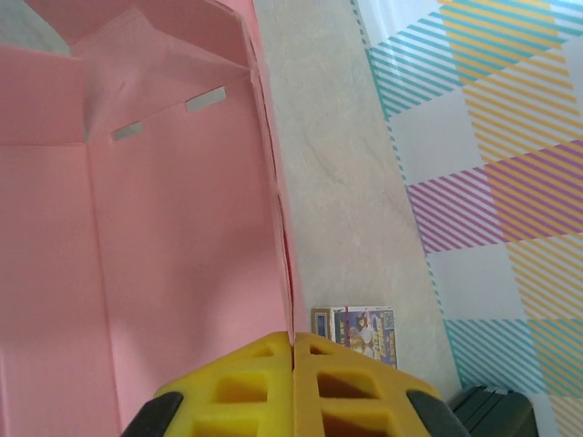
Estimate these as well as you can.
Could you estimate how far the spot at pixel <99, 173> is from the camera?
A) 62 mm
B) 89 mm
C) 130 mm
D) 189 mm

D

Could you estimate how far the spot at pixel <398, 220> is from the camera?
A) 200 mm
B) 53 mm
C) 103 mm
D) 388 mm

D

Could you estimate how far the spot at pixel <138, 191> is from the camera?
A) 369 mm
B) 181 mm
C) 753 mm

B

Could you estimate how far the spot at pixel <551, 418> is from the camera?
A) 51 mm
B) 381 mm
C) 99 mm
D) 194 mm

B

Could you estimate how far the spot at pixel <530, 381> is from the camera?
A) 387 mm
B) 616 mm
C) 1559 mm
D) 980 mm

A

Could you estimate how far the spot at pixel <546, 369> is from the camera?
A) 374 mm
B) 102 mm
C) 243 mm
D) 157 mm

A

